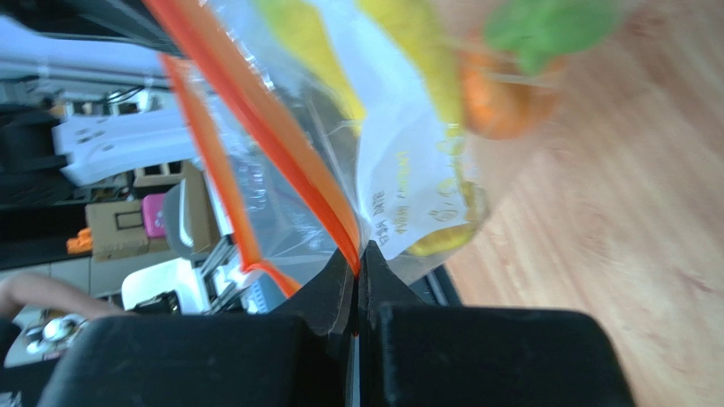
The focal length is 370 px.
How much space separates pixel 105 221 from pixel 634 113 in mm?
4017

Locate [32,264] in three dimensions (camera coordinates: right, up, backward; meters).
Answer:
(-2.935, -0.566, -3.261)

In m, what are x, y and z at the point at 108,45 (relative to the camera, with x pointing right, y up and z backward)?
(-0.450, 0.283, -0.651)

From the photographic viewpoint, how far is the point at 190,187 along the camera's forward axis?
121.8 cm

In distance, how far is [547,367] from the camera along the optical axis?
0.100 feet

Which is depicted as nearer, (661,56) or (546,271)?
(661,56)

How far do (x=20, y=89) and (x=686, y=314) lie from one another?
37.00 inches

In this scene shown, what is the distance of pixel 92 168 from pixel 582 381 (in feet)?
1.553

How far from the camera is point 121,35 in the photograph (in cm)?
14.6

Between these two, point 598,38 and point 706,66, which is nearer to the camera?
point 706,66

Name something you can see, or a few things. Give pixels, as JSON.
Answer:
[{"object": "white label", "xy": [399, 187]}, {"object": "orange", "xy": [501, 105]}]

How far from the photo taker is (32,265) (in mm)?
3264

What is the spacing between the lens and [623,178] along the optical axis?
0.293 m

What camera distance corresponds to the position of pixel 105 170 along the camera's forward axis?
40.2 centimetres

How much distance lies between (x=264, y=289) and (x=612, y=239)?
26.01 inches

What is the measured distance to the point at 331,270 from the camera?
0.104m

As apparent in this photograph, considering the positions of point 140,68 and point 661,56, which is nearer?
point 661,56

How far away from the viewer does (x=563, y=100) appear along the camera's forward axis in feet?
1.052
